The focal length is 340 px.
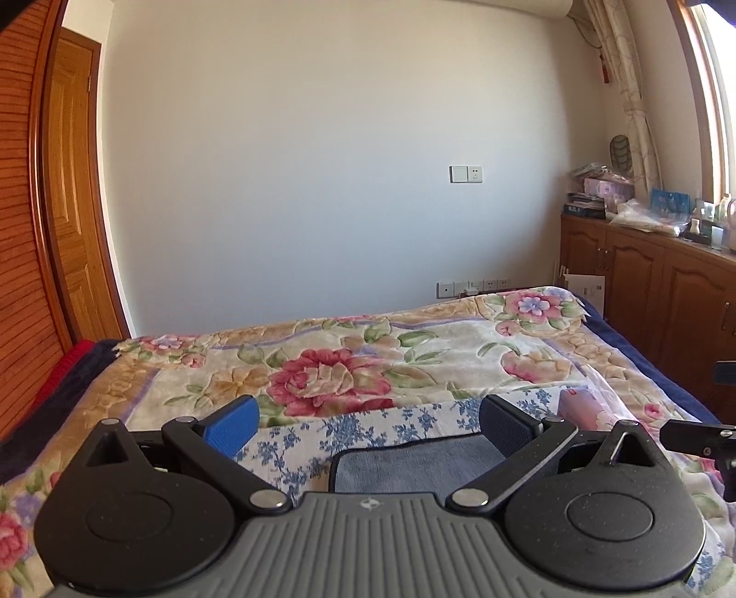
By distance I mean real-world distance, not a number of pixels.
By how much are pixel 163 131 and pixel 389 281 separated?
4.695 feet

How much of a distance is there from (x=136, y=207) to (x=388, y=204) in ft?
4.359

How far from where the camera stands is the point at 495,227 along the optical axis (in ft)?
5.454

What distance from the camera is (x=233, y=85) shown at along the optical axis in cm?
127.1

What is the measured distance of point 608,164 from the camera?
1547 mm

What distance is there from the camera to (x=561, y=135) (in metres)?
1.488

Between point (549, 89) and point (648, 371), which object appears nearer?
point (648, 371)

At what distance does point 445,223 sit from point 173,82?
1607 millimetres

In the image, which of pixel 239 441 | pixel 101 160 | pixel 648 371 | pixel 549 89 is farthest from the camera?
pixel 549 89

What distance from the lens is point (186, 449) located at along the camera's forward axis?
0.076 meters

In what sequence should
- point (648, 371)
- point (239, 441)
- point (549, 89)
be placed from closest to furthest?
point (239, 441)
point (648, 371)
point (549, 89)

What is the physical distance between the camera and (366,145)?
1.468m

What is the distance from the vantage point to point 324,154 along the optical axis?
1.465m

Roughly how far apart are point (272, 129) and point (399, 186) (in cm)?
67.5

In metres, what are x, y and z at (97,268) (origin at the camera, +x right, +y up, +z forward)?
(-1.421, 0.261, 1.343)

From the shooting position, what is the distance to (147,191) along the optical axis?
4.599 ft

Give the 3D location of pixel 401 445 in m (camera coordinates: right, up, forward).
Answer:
(0.044, -0.187, 0.483)

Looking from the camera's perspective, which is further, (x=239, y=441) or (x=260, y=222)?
(x=260, y=222)

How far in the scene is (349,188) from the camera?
1537mm

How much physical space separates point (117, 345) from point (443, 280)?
148.9 centimetres

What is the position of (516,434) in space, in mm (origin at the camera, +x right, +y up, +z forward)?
(49, -39, 104)

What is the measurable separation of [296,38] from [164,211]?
1.096m

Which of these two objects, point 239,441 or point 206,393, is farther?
point 206,393
